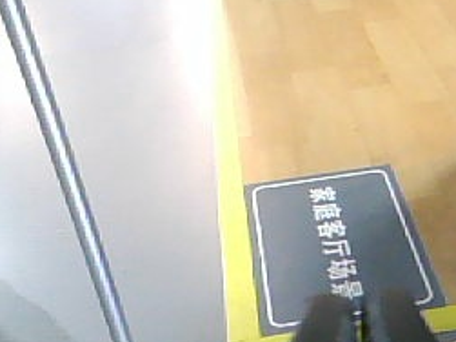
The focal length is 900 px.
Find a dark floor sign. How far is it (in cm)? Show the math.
Pixel: (329, 233)
Edges: (254, 261), (417, 233)
Size in the image = √((417 - 254)² + (261 - 233)²) = 165 px
Actual size ≈ 30.4 cm
Distance from the camera = focal length × actual size / size in the image = 900 × 30.4 / 165 = 165.8 cm
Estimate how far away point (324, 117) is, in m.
2.081
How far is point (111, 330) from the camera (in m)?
1.164
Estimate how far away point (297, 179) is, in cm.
186.0
